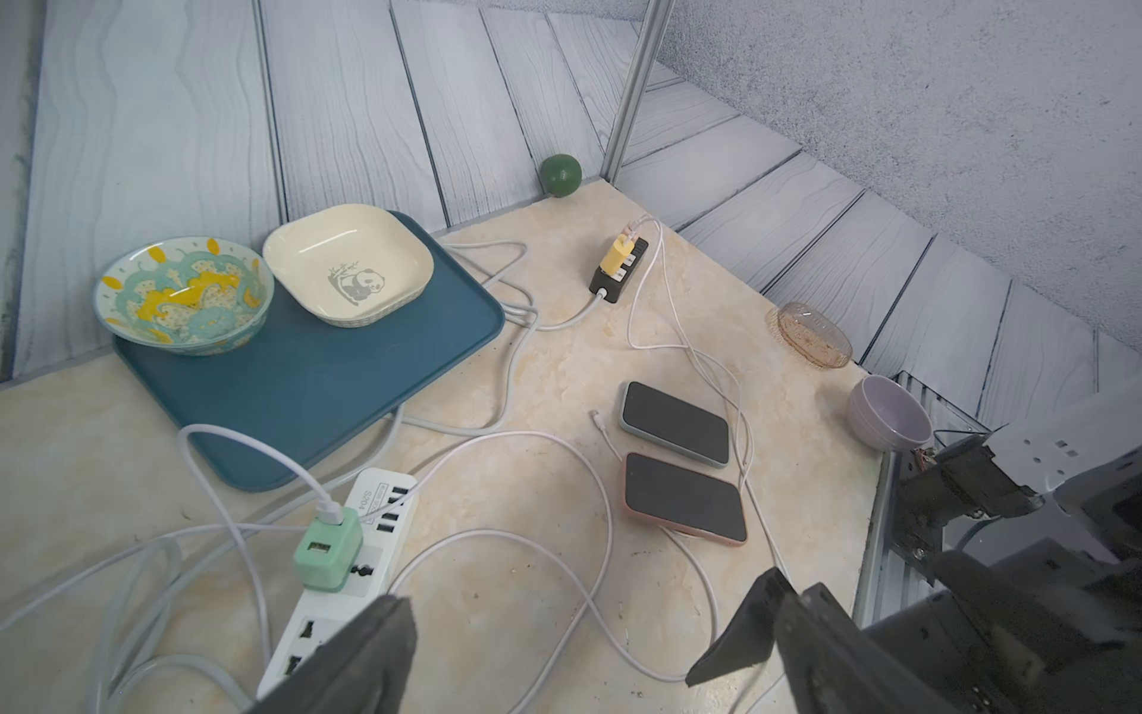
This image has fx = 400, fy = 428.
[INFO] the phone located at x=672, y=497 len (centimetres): 14.0
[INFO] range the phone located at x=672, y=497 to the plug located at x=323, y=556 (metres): 0.312
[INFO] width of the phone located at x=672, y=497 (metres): 0.068
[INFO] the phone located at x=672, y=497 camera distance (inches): 16.8
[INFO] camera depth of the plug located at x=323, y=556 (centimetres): 25.1
